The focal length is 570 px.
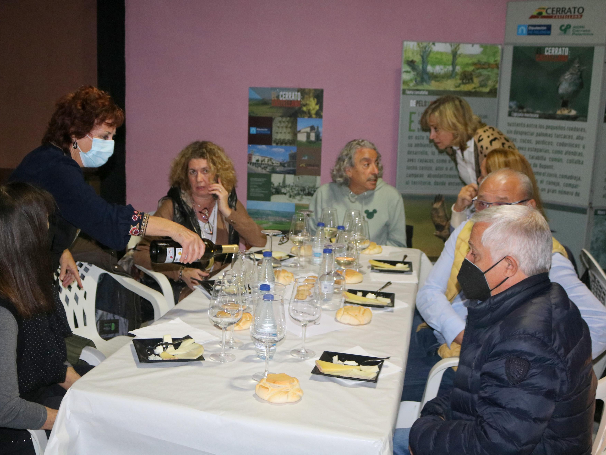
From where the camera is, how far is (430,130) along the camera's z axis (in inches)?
185

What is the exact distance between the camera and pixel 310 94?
16.9ft

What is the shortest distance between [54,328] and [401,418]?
4.48ft

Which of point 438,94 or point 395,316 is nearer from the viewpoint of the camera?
point 395,316

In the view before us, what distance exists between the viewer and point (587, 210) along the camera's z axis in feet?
15.7

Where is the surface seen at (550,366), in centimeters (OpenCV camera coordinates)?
(62, 35, 145)

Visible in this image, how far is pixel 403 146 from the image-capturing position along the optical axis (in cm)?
499

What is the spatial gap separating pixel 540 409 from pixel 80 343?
187cm

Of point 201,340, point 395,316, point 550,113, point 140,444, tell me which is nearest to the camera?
point 140,444

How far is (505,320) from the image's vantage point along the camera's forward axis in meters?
1.57

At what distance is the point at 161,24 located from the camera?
520 centimetres

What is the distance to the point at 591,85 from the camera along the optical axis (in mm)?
4631

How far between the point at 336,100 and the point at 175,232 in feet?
9.97

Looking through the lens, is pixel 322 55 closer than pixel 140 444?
No

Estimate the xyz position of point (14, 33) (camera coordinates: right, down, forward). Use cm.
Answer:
(-243, -163, 476)

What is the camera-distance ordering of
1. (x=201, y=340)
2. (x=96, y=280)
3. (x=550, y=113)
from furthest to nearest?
1. (x=550, y=113)
2. (x=96, y=280)
3. (x=201, y=340)

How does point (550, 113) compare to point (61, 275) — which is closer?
point (61, 275)

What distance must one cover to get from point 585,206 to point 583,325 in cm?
353

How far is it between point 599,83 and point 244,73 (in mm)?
2983

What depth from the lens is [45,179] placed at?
98.0 inches

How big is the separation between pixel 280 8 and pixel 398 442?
13.6ft

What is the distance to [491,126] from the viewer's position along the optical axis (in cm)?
447

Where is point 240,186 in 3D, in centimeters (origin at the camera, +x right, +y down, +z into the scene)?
(-59, -39, 542)
